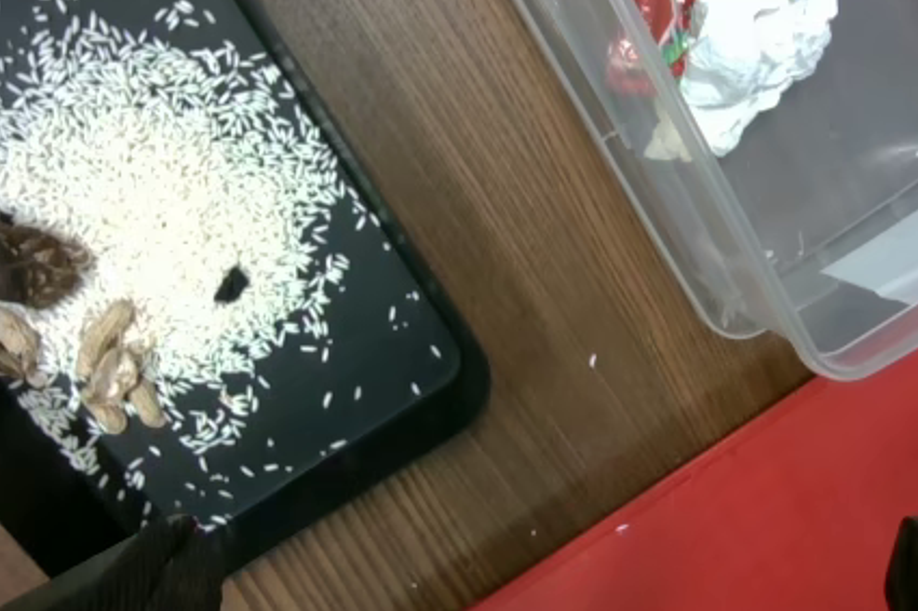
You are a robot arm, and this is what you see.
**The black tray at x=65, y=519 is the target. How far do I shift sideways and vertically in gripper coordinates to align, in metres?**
0.207 m to the left and 0.138 m down.

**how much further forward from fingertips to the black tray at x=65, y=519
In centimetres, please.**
15.3 cm.

